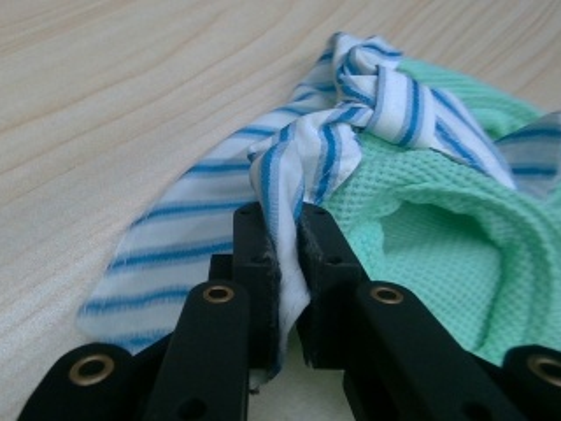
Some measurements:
1. Farther one, the spot at (x=346, y=28) or the blue-and-white striped collar located at (x=330, y=132)?
spot at (x=346, y=28)
2. Give the depth of the spot at (x=326, y=200) relative to the camera. Answer in millimeters.
113
3. Give me the depth of the spot at (x=20, y=346). Answer in millimeters.
98
4. How far does the camera sit from the spot at (x=58, y=220) (millimeters)?
115
